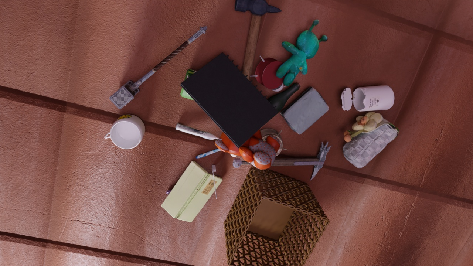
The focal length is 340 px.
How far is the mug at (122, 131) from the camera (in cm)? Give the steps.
Edges: (137, 116), (117, 146)
Real span: about 10.8 cm
Span in the image = sqrt((137 - 117)^2 + (146 - 116)^2) = 36 px
Distance from the camera = focal length * real span / span in the image = 340 * 10.8 / 36 = 102.0 cm
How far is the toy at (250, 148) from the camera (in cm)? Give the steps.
Edges: (221, 133), (275, 159)
Real span: about 17.0 cm
Span in the image = sqrt((275 - 221)^2 + (159 - 133)^2) = 60 px
Distance from the camera = focal length * real span / span in the image = 340 * 17.0 / 60 = 96.3 cm
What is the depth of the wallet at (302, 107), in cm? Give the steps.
Edges: (288, 126), (322, 97)
Real span: about 13.6 cm
Span in the image = sqrt((322 - 288)^2 + (126 - 97)^2) = 45 px
Distance from the camera = focal length * real span / span in the image = 340 * 13.6 / 45 = 102.8 cm
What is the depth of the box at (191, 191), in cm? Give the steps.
Edges: (206, 171), (173, 218)
Real span: about 18.7 cm
Span in the image = sqrt((206 - 173)^2 + (218 - 171)^2) = 57 px
Distance from the camera = focal length * real span / span in the image = 340 * 18.7 / 57 = 111.5 cm
